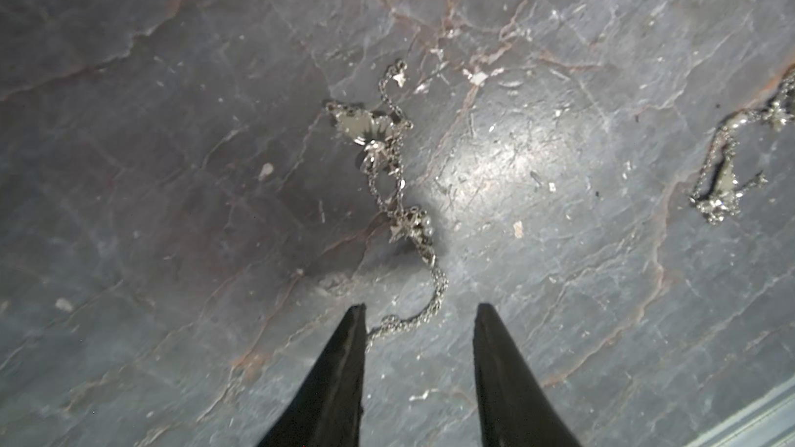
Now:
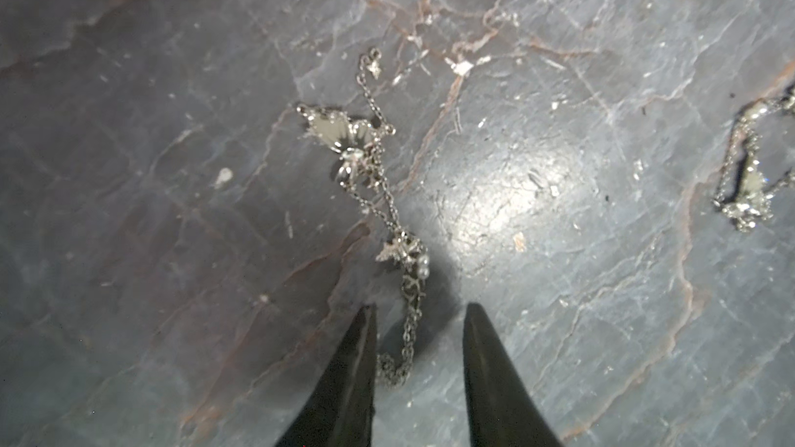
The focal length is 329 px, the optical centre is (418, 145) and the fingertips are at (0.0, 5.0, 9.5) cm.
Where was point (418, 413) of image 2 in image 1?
[425, 364]
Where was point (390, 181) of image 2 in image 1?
[410, 177]
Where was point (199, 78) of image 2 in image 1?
[244, 84]
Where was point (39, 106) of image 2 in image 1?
[105, 107]
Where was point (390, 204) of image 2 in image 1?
[409, 196]
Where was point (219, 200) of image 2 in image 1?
[262, 190]
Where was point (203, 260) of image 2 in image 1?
[248, 239]
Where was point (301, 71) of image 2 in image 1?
[334, 79]
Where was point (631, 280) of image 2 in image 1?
[612, 262]
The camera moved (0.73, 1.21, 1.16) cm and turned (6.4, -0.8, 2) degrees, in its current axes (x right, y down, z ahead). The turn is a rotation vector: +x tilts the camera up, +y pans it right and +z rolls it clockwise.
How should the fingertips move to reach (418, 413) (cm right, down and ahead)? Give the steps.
In image 1: (425, 364)
Lens distortion: small
With the camera's turn undone = (425, 364) rotated by (-6.4, 0.8, -2) degrees = (439, 421)
Parallax in x = 439 − 418 = 21 px
Pixels from centre = 439 − 418 = 21 px
Depth = (focal length × move right − pixels from centre × move ahead) ÷ parallax = (329 × 0.73 − 21 × 1.16) ÷ 21 = (240.17 − 24.36) ÷ 21 = 215.81 ÷ 21 = 10.3 cm
Right of the camera ≈ 0.0 cm
Down from the camera ≈ 7.9 cm
Offset = (right, down, depth) − fingertips = (0.0, 7.9, 10.3) − (0.0, 5.0, 9.5) = (0.0, 2.9, 0.8) cm
Is that point where the fingertips would close? no
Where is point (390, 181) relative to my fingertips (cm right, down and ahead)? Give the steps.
In image 1: (410, 177)
Lens distortion: small
With the camera's turn undone = (410, 177) rotated by (-6.4, 0.8, -2) degrees = (416, 215)
Parallax in y = 215 − 181 = 34 px
Pixels from centre = 215 − 145 = 70 px
Depth = (focal length × move down − pixels from centre × move ahead) ÷ parallax = (329 × 1.21 − 70 × 1.16) ÷ 34 = (398.09 − 81.2) ÷ 34 = 316.89 ÷ 34 = 9.3 cm
Right of the camera = (x − centre x) × depth ÷ focal length = (390 − 418) × 9.3 ÷ 329 = -0.8 cm
Down from the camera = (y − centre y) × depth ÷ focal length = (181 − 145) × 9.3 ÷ 329 = 1.0 cm
Offset = (right, down, depth) − fingertips = (-0.8, 1.0, 9.3) − (0.0, 5.0, 9.5) = (-0.8, -4.0, -0.2) cm
Is that point where the fingertips would close? no
